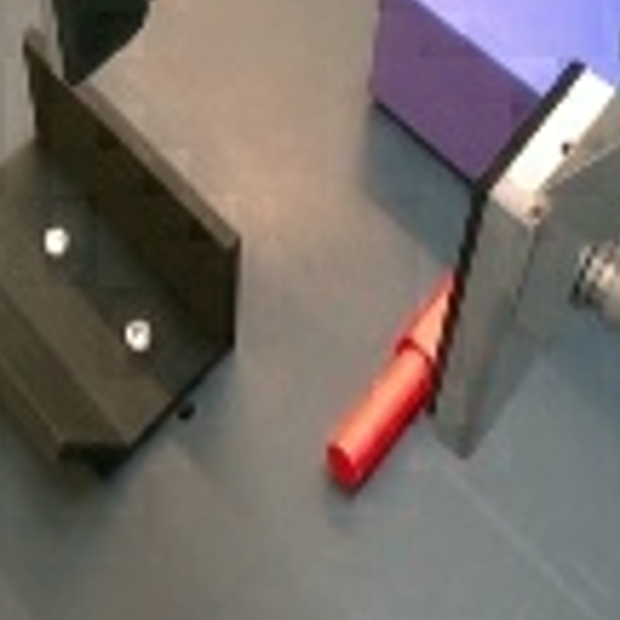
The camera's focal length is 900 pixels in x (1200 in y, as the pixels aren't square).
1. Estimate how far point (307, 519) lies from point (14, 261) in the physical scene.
Around 0.143 m
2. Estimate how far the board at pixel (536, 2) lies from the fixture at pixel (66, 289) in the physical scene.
Around 0.211 m
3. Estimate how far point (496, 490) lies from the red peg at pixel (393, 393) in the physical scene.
Around 0.048 m
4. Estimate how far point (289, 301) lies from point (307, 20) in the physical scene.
Around 0.133 m
